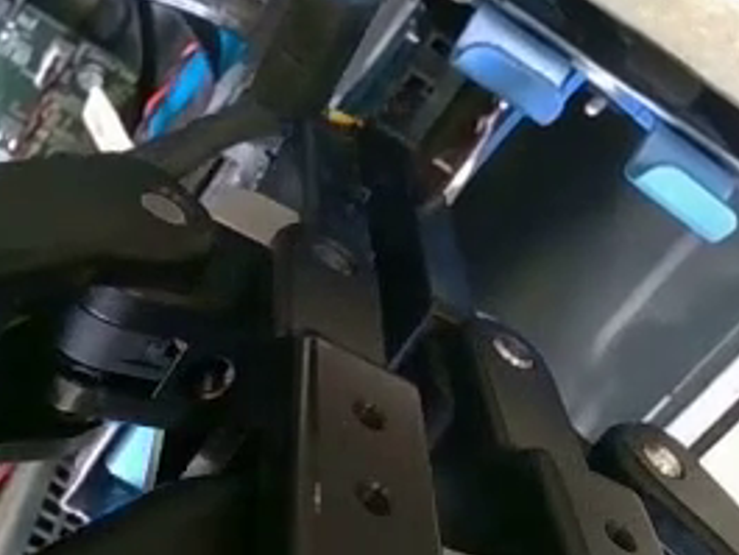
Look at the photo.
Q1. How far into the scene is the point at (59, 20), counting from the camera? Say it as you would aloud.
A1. Twelve inches.

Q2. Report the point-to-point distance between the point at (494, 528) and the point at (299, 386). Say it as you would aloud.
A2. One inch.

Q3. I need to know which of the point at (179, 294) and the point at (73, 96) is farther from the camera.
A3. The point at (73, 96).

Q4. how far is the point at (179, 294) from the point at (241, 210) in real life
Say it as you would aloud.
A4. One inch.

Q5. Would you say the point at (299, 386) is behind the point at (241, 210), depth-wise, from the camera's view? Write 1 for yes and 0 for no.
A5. 0

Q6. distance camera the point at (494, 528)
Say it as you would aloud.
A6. Four inches.

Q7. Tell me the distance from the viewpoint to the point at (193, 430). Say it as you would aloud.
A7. Four inches.

